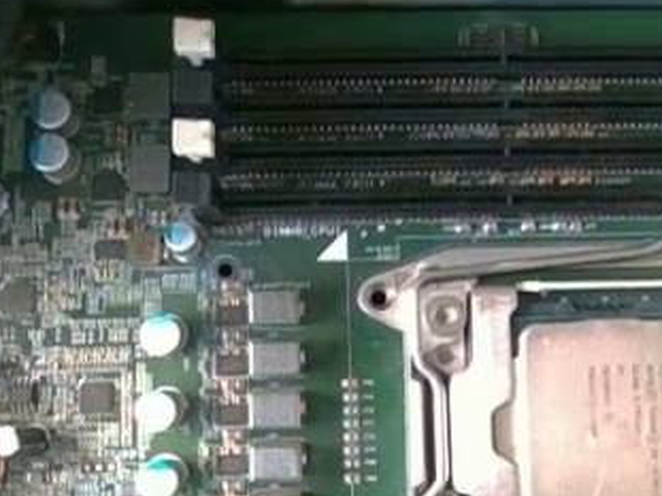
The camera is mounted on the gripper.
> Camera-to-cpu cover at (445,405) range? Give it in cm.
16.8 centimetres
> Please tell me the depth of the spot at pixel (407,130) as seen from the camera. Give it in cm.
18.1 centimetres
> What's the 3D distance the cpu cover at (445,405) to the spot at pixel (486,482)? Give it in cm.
1.7 centimetres
